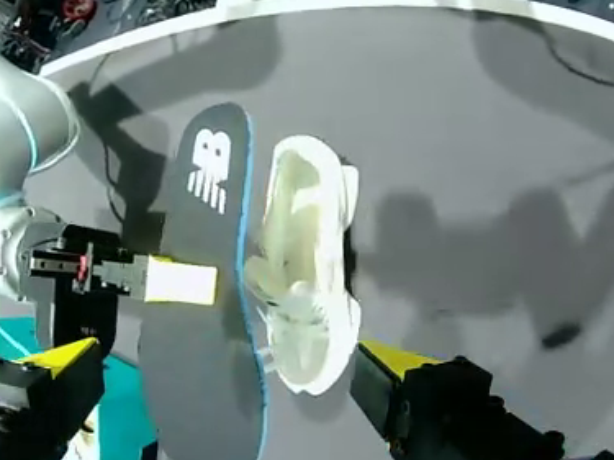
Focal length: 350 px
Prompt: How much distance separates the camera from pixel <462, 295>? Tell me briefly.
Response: Maybe 38.4 cm.

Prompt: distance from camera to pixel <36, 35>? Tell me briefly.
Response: That's 164.5 cm.

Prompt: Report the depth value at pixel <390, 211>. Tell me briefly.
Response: I'd estimate 41.6 cm.

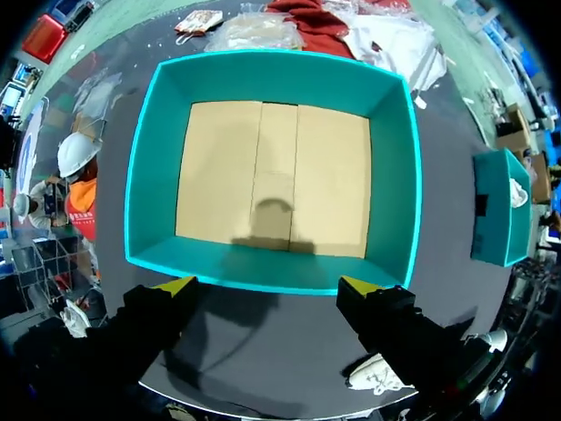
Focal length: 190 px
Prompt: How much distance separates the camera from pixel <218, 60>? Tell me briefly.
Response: Maybe 19.8 cm.

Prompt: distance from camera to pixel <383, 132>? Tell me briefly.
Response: That's 27.2 cm.

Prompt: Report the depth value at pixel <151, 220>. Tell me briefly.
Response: I'd estimate 24.3 cm.

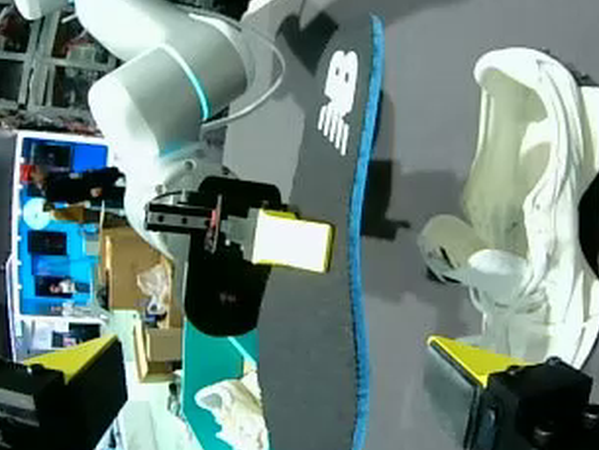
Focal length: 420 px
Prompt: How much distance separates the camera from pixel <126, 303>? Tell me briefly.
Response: Maybe 287.7 cm.

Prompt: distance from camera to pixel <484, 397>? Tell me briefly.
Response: That's 7.7 cm.

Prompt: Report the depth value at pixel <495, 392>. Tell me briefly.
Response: I'd estimate 7.3 cm.

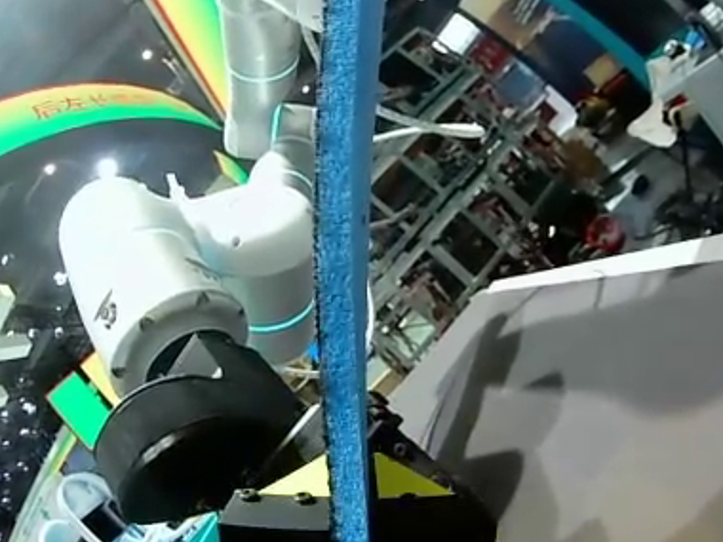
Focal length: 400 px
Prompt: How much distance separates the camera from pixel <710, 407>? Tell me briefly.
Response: Maybe 15.9 cm.

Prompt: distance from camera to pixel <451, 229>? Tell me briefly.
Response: That's 238.6 cm.

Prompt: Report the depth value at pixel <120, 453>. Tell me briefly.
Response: I'd estimate 11.7 cm.

